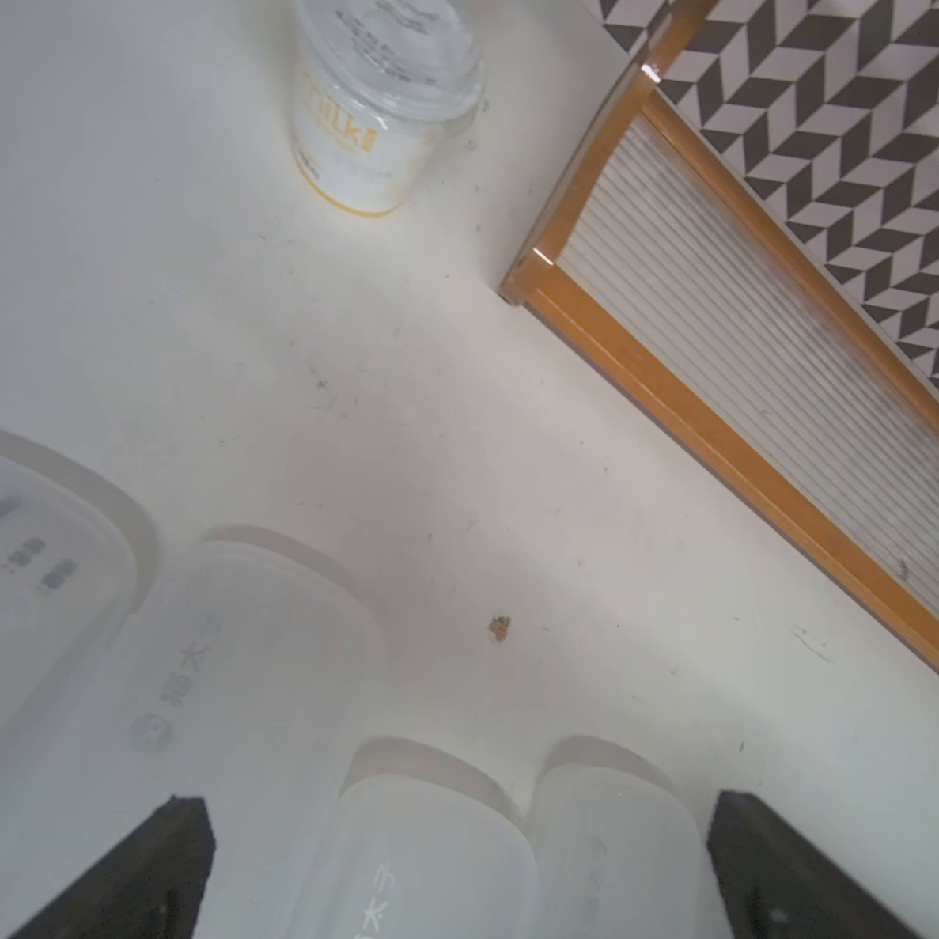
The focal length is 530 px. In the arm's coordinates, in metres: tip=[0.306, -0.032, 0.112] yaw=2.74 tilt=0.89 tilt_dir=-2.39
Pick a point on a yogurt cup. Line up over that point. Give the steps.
Yogurt cup: pixel (369, 140)
Going straight down, the gripper lands at: (299, 751)
Error right in the picture ≈ 0.001 m
Error up in the picture ≈ 0.198 m
Picture right, in the arm's axes = (cos(yaw), sin(yaw)) = (cos(2.74), sin(2.74)) = (-0.920, 0.391)
Picture up, in the arm's axes = (-sin(yaw), cos(yaw)) = (-0.391, -0.920)
Move = error right × picture right + error up × picture up = 0.001 × (-0.920, 0.391) + 0.198 × (-0.391, -0.920) = (-0.078, -0.182) m
Target = tip + move = (0.306, -0.032) + (-0.078, -0.182) = (0.228, -0.214) m
Length of the move = √((-0.078)² + (-0.182)²) = 0.198 m
Lined up already (within 0.02 m)? 0.198 ≥ 0.02, so no
